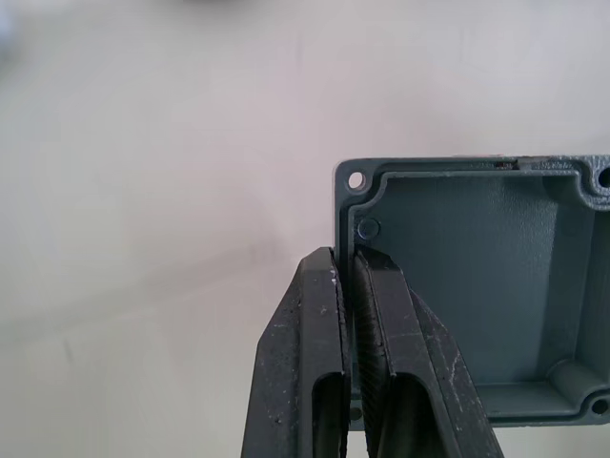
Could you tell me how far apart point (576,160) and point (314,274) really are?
7cm

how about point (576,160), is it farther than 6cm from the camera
Yes

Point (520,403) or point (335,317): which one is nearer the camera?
Point (335,317)

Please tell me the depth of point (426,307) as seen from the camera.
7cm

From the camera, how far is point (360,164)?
9cm

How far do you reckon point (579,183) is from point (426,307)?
5cm

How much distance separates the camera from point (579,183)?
9cm

